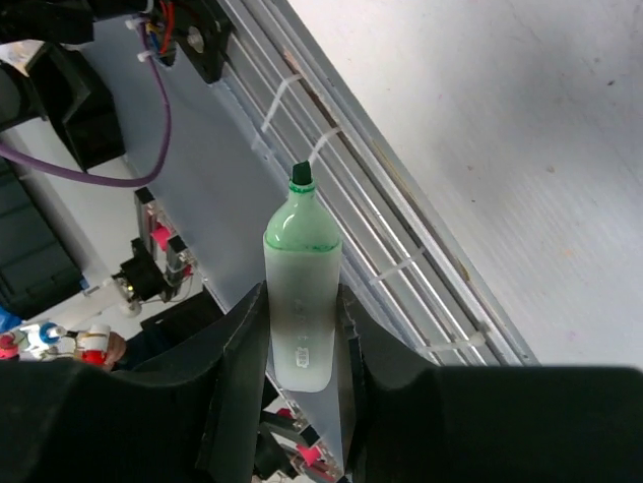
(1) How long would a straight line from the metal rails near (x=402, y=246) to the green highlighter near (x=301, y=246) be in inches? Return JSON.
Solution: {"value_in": 6.3}
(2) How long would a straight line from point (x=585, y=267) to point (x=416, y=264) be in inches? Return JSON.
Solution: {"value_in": 4.3}
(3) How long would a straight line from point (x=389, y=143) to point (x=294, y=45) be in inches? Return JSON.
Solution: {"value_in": 3.7}
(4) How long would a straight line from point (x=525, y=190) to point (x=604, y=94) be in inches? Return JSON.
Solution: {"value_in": 2.0}
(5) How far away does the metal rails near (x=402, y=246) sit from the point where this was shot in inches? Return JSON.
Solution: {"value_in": 10.7}
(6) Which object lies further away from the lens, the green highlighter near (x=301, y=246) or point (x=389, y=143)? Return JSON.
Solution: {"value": "point (x=389, y=143)"}
